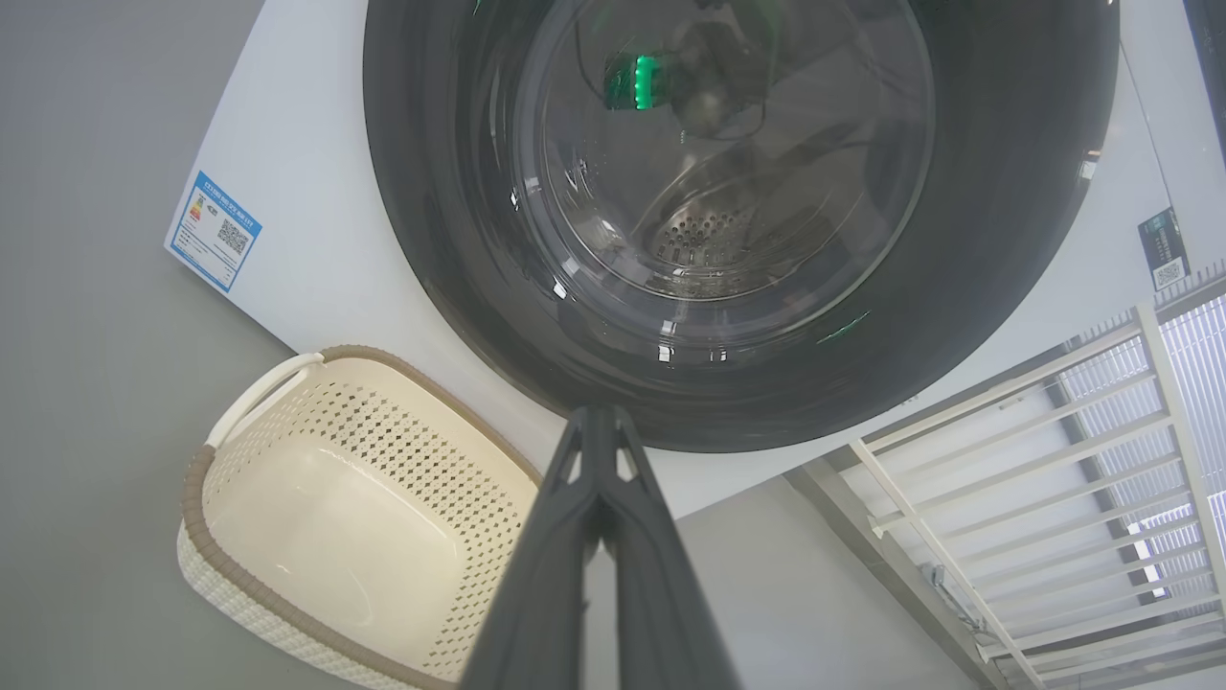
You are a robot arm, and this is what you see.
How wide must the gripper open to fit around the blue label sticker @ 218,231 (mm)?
70
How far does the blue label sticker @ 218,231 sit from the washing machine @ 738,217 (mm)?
481
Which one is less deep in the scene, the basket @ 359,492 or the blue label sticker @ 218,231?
blue label sticker
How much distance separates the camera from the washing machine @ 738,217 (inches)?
15
